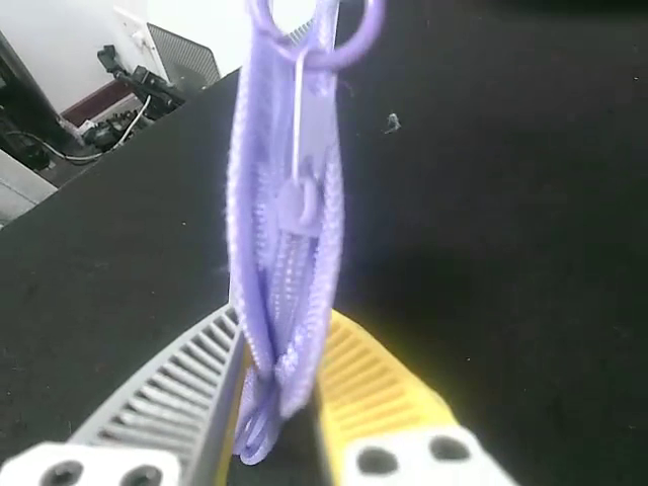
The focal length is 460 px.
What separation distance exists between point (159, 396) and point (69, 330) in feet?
0.808

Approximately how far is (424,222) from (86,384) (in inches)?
9.03

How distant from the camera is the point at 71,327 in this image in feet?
0.976

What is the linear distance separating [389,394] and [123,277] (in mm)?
268

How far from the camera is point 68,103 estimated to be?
151.7cm

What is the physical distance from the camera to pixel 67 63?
1.437m

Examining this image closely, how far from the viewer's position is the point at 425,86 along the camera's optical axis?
395 mm

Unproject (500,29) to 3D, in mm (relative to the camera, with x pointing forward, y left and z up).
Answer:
(427, -165, 199)

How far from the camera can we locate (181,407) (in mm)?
88

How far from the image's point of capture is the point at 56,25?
1.362m

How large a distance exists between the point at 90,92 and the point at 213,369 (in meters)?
1.694

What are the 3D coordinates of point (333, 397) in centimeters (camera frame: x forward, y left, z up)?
(9.4, -0.2, -3.2)

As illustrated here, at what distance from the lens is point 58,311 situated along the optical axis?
0.308m

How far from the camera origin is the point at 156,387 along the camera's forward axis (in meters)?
0.094

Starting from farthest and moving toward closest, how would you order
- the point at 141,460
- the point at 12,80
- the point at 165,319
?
1. the point at 12,80
2. the point at 165,319
3. the point at 141,460

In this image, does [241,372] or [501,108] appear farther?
[501,108]

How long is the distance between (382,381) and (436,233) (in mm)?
207

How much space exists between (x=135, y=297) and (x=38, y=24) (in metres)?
1.430

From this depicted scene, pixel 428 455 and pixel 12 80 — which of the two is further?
pixel 12 80

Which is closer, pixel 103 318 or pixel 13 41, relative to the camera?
pixel 103 318

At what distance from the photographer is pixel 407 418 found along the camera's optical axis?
3.48 inches

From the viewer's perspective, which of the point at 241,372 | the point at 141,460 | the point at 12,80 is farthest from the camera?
the point at 12,80

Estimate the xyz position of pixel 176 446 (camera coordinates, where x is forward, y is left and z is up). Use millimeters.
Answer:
(80, 25, -35)
